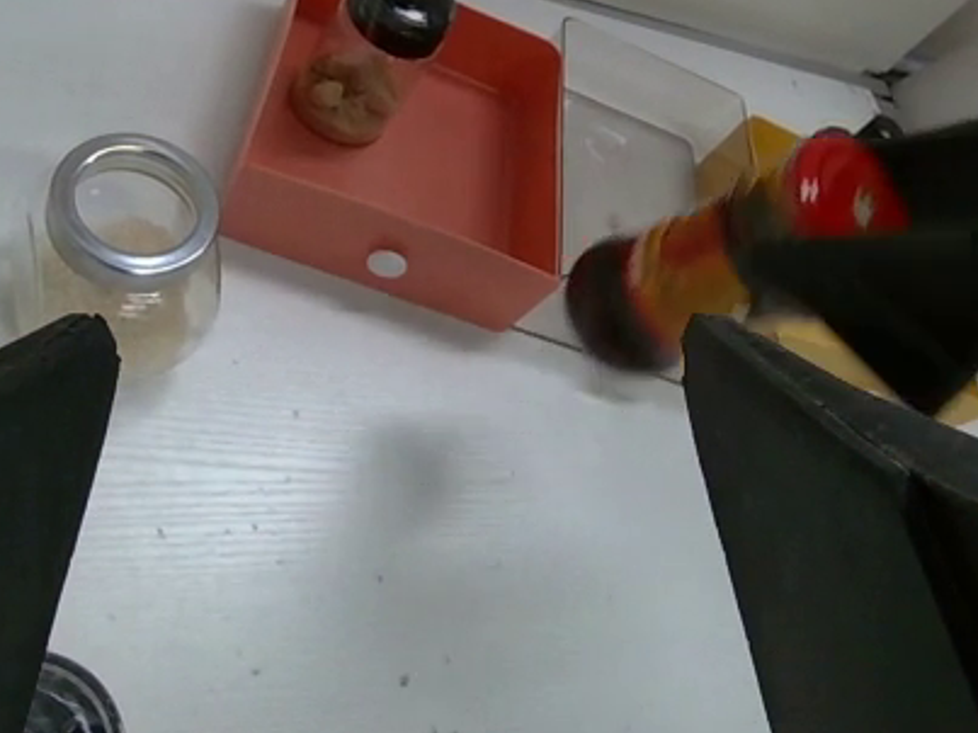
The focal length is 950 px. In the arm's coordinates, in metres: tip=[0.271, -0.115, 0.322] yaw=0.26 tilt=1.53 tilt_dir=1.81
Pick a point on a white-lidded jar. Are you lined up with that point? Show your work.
White-lidded jar: at (122, 229)
Where the gripper would land if lowered straight down: (86, 691)
Gap right in the picture ≈ -0.032 m (measured in the arm's xy plane; from this camera angle, the point appears right of the landing spot)
Gap up in the picture ≈ 0.151 m
Picture right, in the arm's axes = (cos(yaw), sin(yaw)) = (cos(0.26), sin(0.26)) = (0.966, 0.257)
Picture up, in the arm's axes = (-sin(yaw), cos(yaw)) = (-0.257, 0.966)
Move = gap right × picture right + gap up × picture up = -0.032 × (0.966, 0.257) + 0.151 × (-0.257, 0.966) = (-0.070, 0.138) m
Target = tip + move = (0.271, -0.115) + (-0.070, 0.138) = (0.201, 0.023) m
Distance to move = √((-0.070)² + 0.138²) = 0.155 m
Lined up (within 0.02 m)? 0.155 ≥ 0.02, so no
